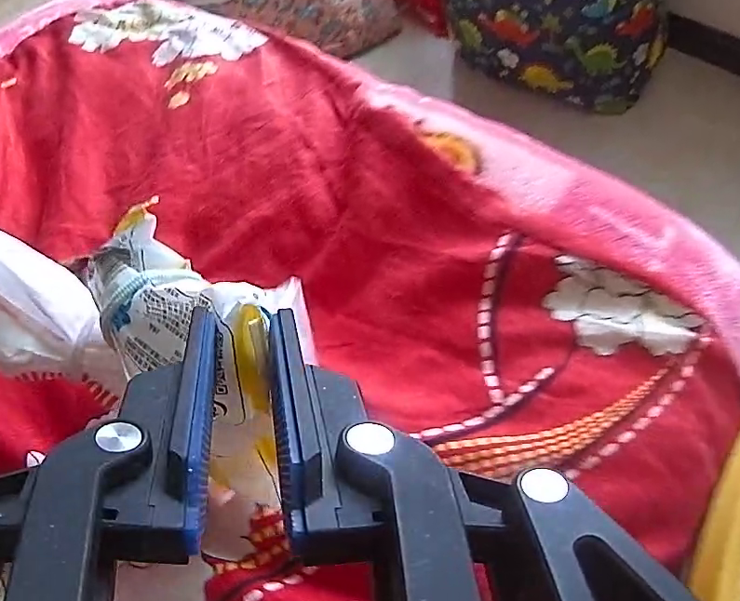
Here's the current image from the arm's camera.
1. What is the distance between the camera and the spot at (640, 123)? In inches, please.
Roughly 42.9in
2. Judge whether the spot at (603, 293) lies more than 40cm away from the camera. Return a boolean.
False
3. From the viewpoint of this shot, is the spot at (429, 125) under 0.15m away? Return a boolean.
False
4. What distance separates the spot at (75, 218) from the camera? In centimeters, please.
Roughly 30.6cm
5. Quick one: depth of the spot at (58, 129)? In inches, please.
Roughly 14.9in
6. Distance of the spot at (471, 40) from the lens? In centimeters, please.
Roughly 116.8cm
